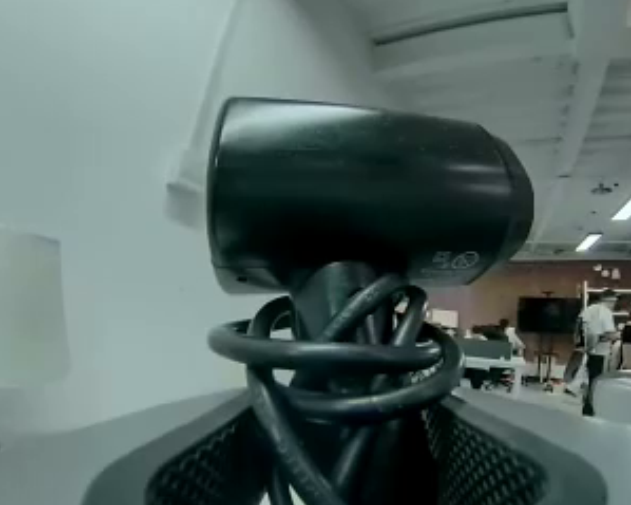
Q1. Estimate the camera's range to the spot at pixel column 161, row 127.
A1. 65.4 centimetres

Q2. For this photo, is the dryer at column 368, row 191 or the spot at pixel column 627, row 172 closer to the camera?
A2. the dryer at column 368, row 191

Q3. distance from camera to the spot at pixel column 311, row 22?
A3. 111.2 centimetres

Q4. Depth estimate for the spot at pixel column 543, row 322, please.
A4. 427.2 centimetres

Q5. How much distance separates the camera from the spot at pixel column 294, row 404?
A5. 8.6 centimetres

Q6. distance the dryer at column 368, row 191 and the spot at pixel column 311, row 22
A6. 135.8 centimetres

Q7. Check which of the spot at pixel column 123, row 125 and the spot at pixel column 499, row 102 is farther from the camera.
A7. the spot at pixel column 499, row 102

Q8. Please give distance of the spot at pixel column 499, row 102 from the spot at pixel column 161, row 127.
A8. 228.3 centimetres

